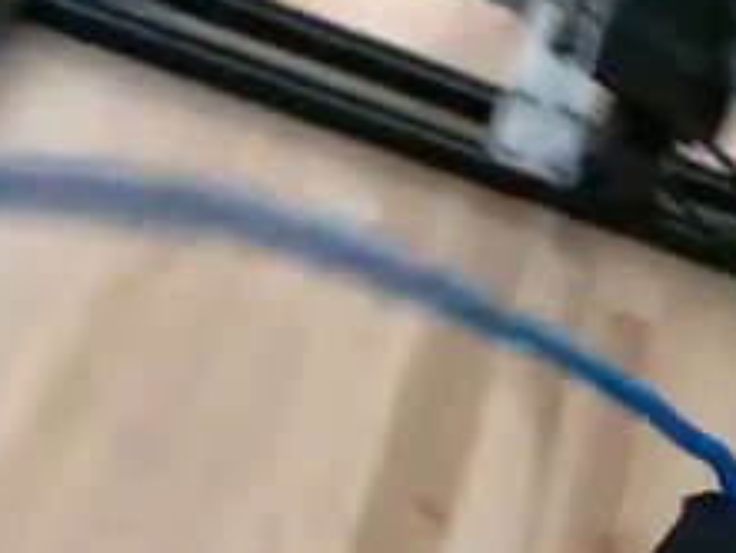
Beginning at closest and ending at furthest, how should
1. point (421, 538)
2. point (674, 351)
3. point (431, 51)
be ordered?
1. point (421, 538)
2. point (674, 351)
3. point (431, 51)

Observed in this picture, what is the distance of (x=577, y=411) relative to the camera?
0.584 m

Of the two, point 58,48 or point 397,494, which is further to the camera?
point 58,48

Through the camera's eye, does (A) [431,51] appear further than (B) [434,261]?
Yes

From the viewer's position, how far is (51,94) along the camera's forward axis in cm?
66.1

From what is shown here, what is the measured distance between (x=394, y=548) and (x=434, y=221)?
0.695 ft

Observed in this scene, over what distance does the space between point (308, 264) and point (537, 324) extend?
0.132 m

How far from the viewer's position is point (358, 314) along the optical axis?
0.601 meters

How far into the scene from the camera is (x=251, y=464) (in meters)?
0.536

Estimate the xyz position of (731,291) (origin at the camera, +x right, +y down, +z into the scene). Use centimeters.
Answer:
(23.0, 0.8, 66.1)

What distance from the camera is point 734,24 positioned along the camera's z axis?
54.8 cm

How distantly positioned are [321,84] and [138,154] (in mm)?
116

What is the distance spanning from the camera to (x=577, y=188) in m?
0.665

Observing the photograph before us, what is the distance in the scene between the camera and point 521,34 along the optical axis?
0.768 m

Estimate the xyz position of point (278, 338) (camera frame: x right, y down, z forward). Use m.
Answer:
(-0.043, 0.033, 0.585)

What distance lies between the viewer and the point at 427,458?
0.552 m

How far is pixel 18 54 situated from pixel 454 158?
249 millimetres

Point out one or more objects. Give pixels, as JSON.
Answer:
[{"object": "blue cord", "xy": [278, 231]}]
